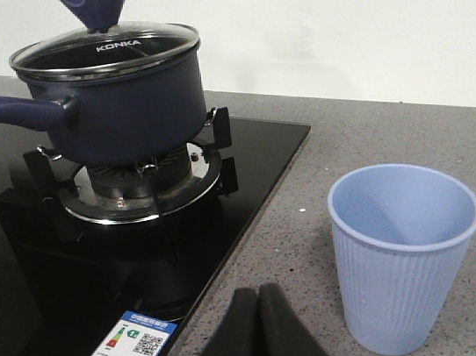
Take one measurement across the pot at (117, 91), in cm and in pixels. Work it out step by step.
True size: about 13.4 cm
Edges: (81, 29), (95, 164)
Size in pixels = sqrt((95 - 81)^2 + (164 - 29)^2) = 136 px
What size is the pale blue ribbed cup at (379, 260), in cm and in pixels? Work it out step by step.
True size: about 11.7 cm
Edges: (348, 328), (423, 167)
Size in pixels = sqrt((423 - 348)^2 + (328 - 167)^2) = 178 px
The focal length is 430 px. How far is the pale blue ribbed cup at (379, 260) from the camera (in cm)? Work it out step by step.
Depth = focal length * true size / size in pixels = 430 * 11.7 / 178 = 28.3 cm
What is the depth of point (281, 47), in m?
0.624
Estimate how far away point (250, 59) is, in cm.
65.1
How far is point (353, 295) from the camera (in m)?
0.262
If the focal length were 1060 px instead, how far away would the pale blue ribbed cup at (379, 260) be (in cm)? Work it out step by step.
Depth = focal length * true size / size in pixels = 1060 * 11.7 / 178 = 69.7 cm
